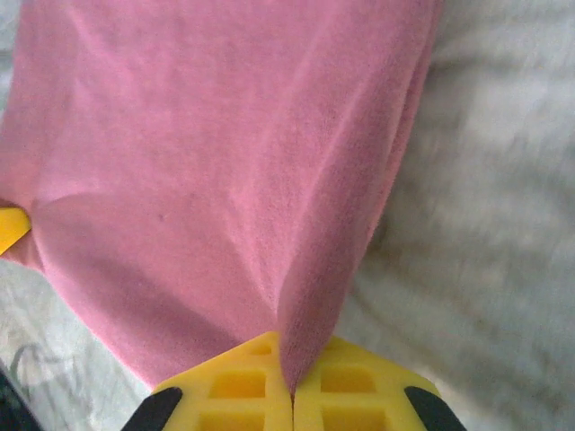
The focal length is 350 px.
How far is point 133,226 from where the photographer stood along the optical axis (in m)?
0.161

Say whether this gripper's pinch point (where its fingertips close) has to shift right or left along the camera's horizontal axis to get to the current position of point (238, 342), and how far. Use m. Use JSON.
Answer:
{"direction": "left", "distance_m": 0.019}

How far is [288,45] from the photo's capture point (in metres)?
0.108

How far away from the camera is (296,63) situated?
10.7cm

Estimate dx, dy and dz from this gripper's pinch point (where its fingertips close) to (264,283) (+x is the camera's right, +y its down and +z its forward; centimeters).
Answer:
(-0.9, -1.3, 2.5)

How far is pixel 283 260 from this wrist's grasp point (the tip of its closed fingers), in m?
0.028

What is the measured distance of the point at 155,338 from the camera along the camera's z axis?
14.6cm

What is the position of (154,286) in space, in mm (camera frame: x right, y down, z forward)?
(-58, 31, 152)

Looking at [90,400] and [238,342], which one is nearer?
[238,342]

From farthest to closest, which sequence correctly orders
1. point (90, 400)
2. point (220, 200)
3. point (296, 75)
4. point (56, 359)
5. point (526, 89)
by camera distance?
point (56, 359) > point (90, 400) > point (220, 200) > point (296, 75) > point (526, 89)

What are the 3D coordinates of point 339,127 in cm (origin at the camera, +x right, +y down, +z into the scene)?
(1.4, -2.4, 9.7)

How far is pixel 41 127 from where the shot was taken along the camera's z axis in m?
0.210

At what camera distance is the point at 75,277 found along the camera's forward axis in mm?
178

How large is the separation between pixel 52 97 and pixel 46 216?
70 mm

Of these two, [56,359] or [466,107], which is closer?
[466,107]

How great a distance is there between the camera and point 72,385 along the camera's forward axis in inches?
10.48

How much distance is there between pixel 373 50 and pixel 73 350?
0.284m

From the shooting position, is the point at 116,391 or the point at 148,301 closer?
the point at 148,301

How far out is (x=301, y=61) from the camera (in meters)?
0.106

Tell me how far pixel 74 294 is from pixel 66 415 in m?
0.177

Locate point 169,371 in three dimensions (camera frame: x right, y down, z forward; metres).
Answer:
(-0.049, 0.063, 0.142)

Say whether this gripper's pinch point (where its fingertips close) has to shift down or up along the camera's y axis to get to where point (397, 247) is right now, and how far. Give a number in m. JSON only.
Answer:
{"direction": "up", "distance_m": 0.027}

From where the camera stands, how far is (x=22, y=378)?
35.0cm

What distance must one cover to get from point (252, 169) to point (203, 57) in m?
0.047

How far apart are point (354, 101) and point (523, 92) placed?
38 mm

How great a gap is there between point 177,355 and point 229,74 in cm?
11.0

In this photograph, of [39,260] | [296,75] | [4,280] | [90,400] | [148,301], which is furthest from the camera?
[4,280]
